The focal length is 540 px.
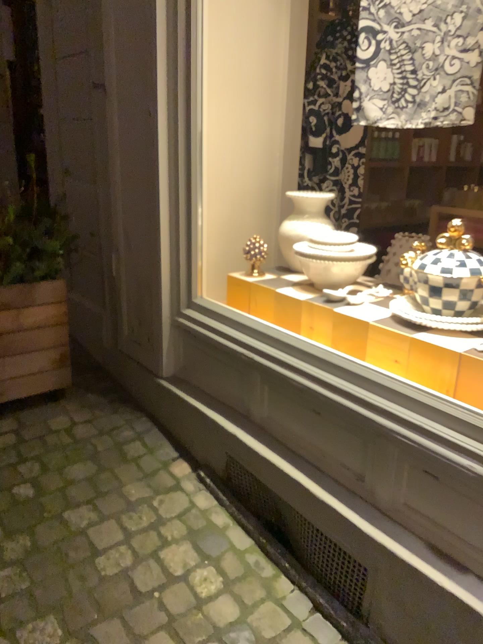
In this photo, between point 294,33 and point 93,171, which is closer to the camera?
point 294,33

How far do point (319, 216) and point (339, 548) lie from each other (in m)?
1.19

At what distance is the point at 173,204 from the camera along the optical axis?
198cm

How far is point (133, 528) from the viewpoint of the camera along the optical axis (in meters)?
1.71

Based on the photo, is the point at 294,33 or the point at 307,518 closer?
the point at 307,518

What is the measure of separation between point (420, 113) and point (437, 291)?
548mm

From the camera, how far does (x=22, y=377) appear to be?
7.17ft

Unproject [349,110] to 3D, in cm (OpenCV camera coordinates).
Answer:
(46, -87, 229)

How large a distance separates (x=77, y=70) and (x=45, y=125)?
50cm

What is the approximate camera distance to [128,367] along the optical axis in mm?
2418

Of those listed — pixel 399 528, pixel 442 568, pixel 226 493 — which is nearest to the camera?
pixel 442 568

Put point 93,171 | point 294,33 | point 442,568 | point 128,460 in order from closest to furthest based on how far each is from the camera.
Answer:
point 442,568
point 128,460
point 294,33
point 93,171

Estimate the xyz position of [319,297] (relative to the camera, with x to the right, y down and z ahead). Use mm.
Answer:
(257, -59, 1757)

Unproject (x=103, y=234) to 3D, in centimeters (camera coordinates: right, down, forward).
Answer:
(-62, -37, 246)

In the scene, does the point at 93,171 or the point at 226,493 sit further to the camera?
the point at 93,171

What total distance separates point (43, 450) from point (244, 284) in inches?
38.4

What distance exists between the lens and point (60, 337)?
2230 mm

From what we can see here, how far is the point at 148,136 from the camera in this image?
2010 mm

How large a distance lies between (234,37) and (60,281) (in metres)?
1.14

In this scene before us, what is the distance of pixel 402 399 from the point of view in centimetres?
132

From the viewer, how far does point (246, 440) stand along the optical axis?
68.4 inches

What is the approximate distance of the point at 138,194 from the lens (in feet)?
6.96

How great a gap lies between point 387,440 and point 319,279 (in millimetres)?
653
